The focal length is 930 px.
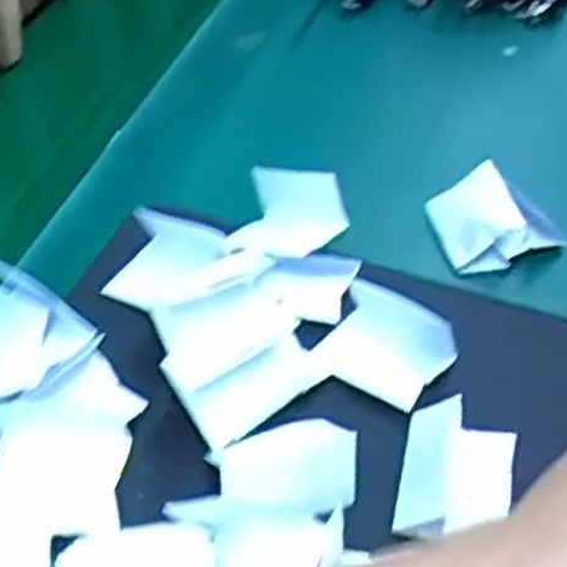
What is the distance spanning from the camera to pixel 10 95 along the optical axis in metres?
0.666

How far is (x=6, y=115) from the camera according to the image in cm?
66.6

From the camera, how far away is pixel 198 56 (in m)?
0.661

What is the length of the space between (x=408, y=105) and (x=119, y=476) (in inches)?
15.74

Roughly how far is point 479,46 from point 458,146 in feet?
0.245

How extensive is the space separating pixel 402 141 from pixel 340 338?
285 mm

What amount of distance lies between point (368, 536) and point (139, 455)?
10.5 cm

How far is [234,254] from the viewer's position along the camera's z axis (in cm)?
49.9

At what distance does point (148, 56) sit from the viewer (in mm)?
796

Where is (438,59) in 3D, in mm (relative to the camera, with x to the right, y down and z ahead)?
(115, -167, 688)

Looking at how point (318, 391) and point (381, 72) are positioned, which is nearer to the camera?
point (318, 391)

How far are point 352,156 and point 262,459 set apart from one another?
0.357 metres

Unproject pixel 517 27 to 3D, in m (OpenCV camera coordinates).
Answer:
(0.176, -0.193, 0.698)

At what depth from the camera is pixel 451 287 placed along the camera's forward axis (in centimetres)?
50.8

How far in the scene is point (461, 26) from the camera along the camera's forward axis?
70.3 cm

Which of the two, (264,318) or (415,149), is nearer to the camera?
(264,318)

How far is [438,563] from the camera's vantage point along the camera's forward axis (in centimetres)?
20.5

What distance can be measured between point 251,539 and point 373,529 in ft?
0.187

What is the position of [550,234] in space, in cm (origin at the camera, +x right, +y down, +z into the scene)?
(15.1, -2.8, 53.0)

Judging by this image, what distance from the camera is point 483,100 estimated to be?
0.677 m
